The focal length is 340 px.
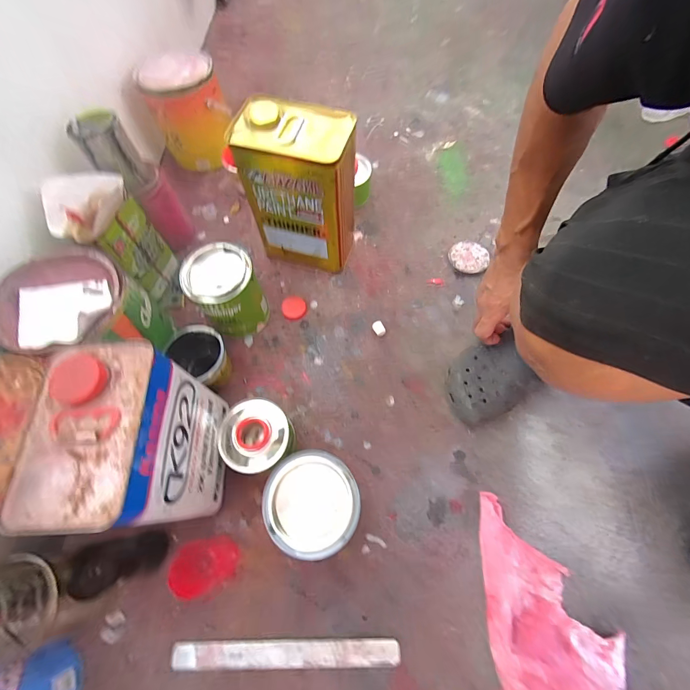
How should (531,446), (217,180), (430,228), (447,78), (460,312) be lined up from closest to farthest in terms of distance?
(531,446), (460,312), (430,228), (217,180), (447,78)

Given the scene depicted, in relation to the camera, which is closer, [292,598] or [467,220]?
[292,598]

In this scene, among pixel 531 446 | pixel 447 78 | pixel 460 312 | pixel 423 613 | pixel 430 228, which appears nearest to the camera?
pixel 423 613

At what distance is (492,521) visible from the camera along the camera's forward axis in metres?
0.472

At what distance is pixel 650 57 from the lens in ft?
0.612

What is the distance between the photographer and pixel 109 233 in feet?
1.654

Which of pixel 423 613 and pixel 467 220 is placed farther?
pixel 467 220

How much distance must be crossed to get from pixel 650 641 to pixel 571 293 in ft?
1.777

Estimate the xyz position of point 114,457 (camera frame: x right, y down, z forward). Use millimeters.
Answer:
(-202, 99, 297)

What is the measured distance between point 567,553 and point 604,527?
6.9 cm

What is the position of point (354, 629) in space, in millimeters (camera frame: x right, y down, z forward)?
(12, 372, 441)

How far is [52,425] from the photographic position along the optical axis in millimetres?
306

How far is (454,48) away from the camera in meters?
0.980

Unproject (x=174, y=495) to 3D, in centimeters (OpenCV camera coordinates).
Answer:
(-18.2, 16.1, 36.1)

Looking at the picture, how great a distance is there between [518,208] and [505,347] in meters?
0.208

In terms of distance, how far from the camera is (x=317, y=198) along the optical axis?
0.501 meters

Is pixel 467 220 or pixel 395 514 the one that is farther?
pixel 467 220

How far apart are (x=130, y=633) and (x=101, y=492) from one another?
303mm

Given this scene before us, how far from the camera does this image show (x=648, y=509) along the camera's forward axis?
0.487 meters

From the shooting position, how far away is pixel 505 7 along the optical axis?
1.072 metres

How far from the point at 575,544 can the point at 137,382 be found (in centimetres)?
59.3

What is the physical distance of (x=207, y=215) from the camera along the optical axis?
724 mm

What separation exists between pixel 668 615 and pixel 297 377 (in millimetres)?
605
